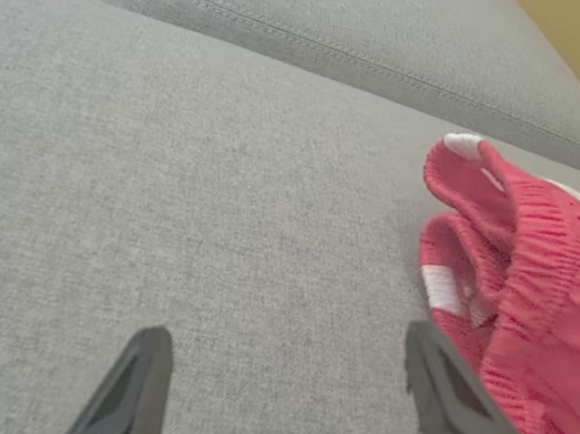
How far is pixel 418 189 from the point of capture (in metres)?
0.284

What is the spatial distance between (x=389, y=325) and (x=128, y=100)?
14.3cm

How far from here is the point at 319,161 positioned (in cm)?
27.1

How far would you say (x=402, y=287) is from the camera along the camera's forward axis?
220 millimetres

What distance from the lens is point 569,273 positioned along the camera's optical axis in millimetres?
178

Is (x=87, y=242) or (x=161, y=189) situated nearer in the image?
(x=87, y=242)

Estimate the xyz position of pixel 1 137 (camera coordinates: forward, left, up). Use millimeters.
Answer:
(206, 99, 27)

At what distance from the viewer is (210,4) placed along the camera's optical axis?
1.679ft

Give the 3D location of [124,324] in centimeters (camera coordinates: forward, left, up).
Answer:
(16.4, 4.7, -3.0)

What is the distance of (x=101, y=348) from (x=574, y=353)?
0.137 meters

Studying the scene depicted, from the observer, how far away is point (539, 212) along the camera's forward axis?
19.3 centimetres

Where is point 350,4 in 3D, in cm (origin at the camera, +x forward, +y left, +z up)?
(56.6, -5.5, 19.2)

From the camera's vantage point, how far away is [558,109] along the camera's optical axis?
62.0 centimetres

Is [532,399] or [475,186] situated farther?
[475,186]

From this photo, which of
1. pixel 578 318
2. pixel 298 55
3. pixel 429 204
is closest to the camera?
pixel 578 318

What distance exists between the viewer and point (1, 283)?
160 millimetres

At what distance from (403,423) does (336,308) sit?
0.148 ft

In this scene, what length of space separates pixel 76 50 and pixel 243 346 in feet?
0.569

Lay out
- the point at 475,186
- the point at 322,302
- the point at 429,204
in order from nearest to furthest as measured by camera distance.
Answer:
the point at 322,302
the point at 475,186
the point at 429,204

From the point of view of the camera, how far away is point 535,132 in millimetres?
594

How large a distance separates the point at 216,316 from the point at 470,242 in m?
0.094

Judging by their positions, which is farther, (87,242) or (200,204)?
(200,204)

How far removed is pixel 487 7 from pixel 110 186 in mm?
644
